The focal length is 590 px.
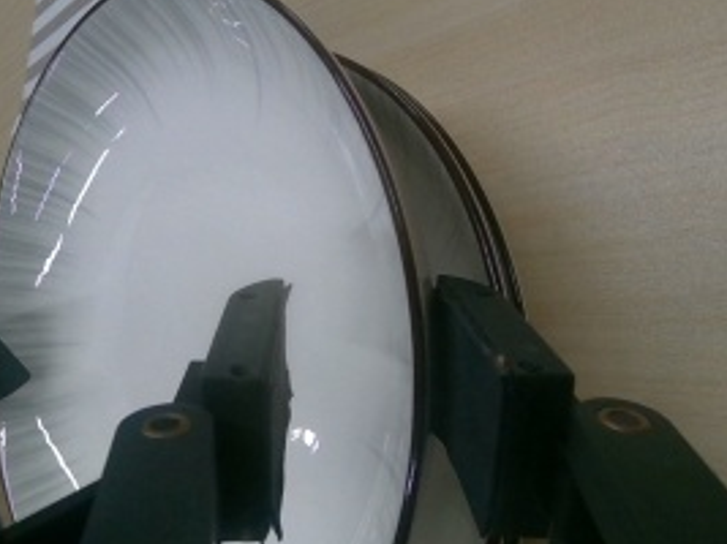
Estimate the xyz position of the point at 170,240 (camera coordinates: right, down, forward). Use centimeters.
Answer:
(-6.6, -1.1, 19.6)

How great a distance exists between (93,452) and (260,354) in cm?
15.2

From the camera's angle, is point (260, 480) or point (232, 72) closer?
point (260, 480)

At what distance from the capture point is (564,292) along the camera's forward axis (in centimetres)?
13.8

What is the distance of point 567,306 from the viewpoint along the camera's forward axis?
13.7cm

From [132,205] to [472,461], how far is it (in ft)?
0.527

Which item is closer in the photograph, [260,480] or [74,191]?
[260,480]

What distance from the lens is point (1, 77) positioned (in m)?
0.404

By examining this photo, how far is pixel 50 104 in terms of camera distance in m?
0.193

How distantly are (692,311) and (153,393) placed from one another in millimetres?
160

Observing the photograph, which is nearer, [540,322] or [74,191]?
[540,322]

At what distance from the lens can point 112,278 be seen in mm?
205

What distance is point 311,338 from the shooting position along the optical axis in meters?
0.161

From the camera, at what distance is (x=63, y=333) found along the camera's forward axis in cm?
20.4

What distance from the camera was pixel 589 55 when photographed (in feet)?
0.465

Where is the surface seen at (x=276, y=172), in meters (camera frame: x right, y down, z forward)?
(-0.025, -0.028, 0.169)

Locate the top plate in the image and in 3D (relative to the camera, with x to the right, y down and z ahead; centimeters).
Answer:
(181, 229), at (-6.1, -1.4, 19.4)

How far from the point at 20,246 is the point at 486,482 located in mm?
197
